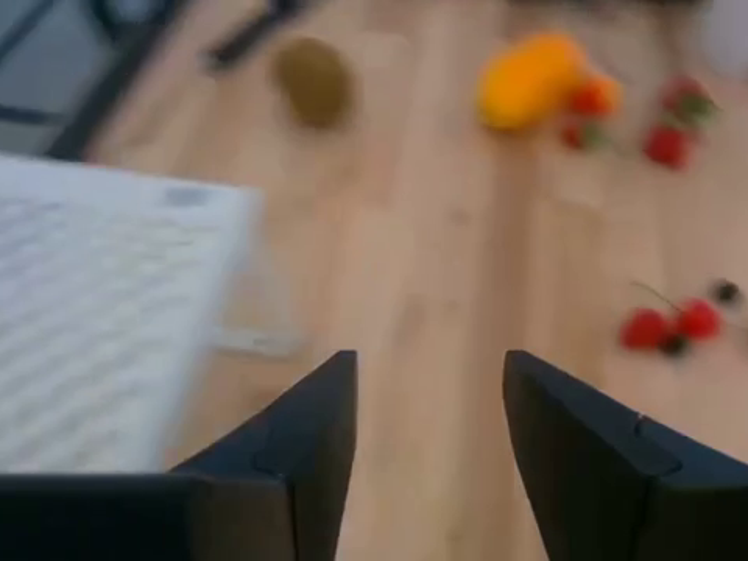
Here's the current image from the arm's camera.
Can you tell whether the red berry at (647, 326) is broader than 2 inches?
No
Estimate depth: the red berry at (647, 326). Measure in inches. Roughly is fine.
12
